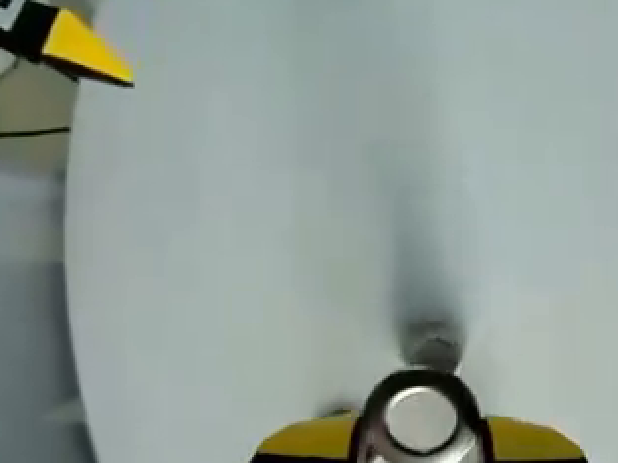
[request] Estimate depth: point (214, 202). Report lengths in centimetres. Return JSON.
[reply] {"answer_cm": 24.3}
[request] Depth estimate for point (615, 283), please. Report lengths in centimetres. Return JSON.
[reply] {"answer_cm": 17.1}
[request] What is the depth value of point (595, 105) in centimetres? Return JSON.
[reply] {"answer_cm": 19.0}
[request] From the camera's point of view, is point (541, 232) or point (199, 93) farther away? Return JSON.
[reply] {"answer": "point (199, 93)"}
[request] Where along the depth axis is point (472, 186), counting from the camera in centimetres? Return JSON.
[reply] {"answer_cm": 20.3}
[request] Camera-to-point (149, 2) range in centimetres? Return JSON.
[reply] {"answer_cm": 30.7}
